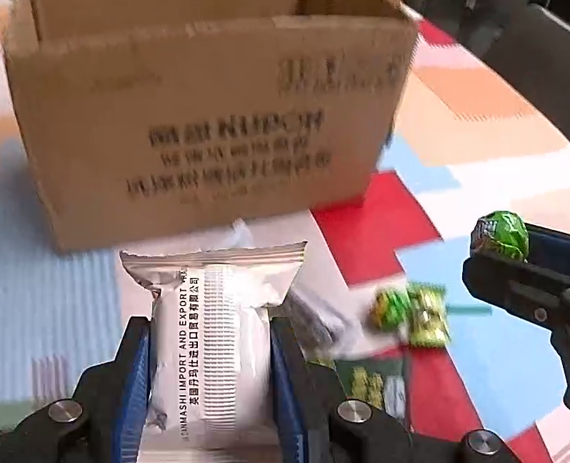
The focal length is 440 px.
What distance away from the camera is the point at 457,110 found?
1.583 ft

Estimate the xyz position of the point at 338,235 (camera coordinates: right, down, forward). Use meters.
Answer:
(0.039, 0.003, 0.319)

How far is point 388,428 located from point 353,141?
9.09 inches

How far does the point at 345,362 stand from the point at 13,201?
0.876 feet

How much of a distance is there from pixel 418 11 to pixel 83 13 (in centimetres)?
67.9

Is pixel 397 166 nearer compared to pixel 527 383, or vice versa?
pixel 527 383

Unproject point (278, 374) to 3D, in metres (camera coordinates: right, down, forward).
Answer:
(-0.001, 0.032, 0.097)

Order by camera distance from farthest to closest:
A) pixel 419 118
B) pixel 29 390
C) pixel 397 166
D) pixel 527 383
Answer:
pixel 419 118 → pixel 397 166 → pixel 527 383 → pixel 29 390

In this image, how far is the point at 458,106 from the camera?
48.8cm

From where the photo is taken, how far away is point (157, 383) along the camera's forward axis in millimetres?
95

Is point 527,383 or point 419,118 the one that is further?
point 419,118

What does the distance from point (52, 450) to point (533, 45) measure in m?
0.806

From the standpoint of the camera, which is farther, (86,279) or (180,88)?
(86,279)

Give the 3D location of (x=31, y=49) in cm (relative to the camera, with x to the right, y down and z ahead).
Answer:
(-11.0, -8.2, 16.0)

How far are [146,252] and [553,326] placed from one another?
0.785 ft

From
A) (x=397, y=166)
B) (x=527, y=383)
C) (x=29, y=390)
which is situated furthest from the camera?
(x=397, y=166)

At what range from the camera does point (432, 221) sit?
34.5 cm

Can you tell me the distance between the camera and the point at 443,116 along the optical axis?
465 mm

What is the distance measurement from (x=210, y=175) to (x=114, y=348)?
4.63 inches

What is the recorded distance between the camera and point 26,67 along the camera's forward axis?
0.530 ft

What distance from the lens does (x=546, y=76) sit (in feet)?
1.968

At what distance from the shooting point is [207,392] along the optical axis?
9.5cm

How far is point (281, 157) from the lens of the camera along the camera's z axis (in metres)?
0.271
